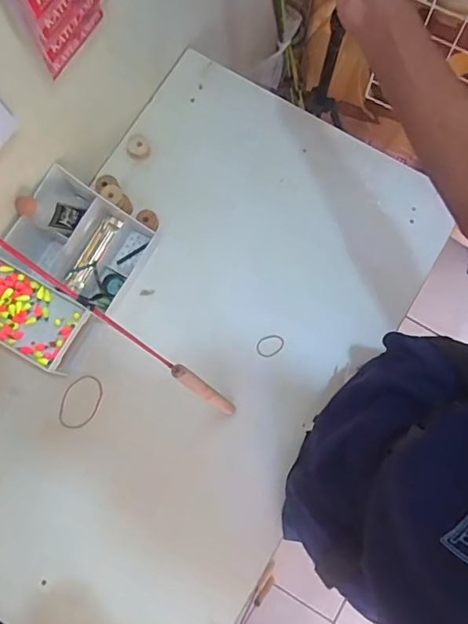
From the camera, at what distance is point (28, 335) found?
0.615 meters

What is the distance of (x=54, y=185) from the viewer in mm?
652

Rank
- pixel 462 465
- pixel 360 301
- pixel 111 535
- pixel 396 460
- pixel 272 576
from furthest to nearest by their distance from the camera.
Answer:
pixel 272 576 > pixel 360 301 > pixel 111 535 > pixel 396 460 > pixel 462 465

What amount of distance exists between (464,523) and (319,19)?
0.997m

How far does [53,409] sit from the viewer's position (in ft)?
2.228

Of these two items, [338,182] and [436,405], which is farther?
[338,182]

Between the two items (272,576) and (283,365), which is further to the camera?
(272,576)

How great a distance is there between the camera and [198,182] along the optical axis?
0.748m

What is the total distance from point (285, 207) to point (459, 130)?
13.42 inches

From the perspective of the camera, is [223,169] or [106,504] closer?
[106,504]

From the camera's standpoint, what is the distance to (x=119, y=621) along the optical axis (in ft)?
2.073

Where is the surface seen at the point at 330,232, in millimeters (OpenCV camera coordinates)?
(146, -120, 749)

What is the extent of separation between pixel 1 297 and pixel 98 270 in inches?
5.19

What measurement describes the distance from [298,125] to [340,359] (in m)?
0.356

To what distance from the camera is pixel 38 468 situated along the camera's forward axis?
2.196ft

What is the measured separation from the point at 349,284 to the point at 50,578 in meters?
0.569

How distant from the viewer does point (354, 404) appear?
20.51 inches

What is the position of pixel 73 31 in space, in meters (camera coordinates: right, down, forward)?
(-0.169, -0.295, 0.526)

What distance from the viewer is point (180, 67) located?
753 mm

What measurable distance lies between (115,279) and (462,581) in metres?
0.553

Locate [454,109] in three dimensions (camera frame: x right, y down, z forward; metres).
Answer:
(0.190, -0.175, 0.431)

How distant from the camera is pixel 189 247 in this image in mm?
736

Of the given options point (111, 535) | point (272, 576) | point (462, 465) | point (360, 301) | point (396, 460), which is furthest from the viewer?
point (272, 576)
